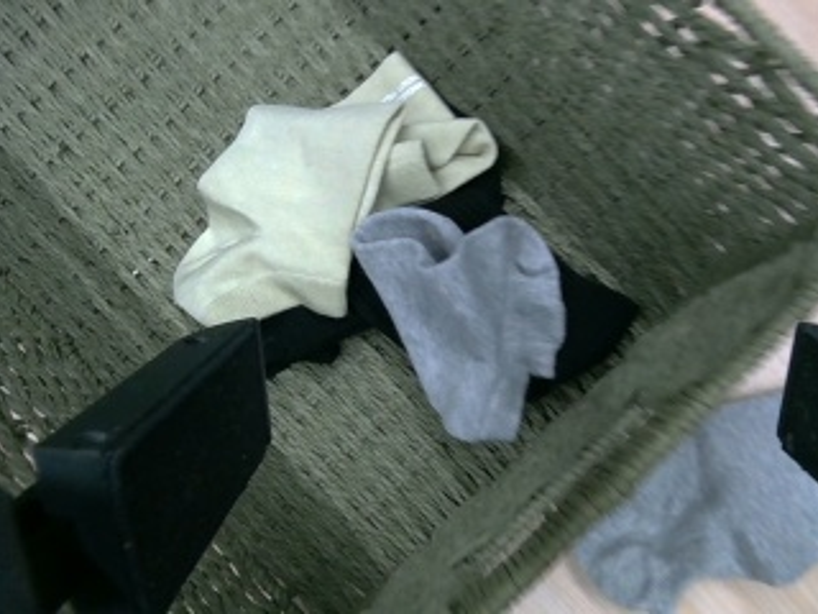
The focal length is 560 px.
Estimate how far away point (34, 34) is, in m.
0.27
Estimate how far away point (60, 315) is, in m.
0.26
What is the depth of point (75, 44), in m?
0.27
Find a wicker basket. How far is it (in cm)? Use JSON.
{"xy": [706, 180], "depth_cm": 22.1}
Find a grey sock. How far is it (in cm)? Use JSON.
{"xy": [469, 290], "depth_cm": 19.7}
